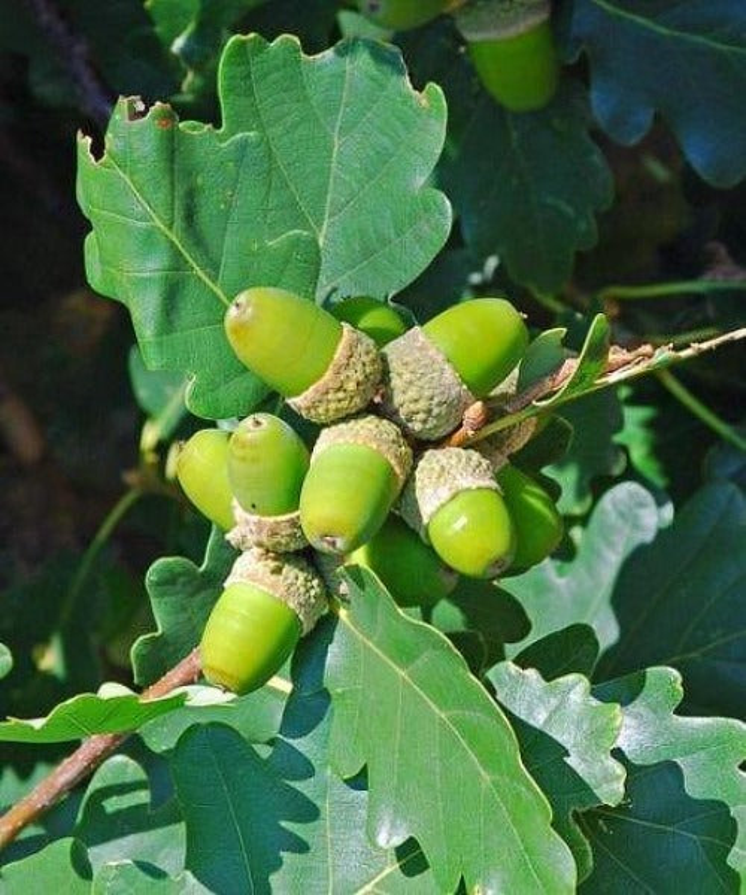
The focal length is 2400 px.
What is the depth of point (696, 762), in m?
0.399
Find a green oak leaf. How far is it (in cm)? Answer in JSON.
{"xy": [185, 243], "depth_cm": 38.1}
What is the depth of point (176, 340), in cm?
38.3
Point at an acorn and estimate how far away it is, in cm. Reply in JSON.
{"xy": [303, 352], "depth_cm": 36.3}
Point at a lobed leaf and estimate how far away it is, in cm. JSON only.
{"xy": [436, 752], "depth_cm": 36.5}
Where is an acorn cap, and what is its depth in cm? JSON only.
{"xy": [422, 387], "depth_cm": 36.6}
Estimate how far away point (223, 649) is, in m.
0.367
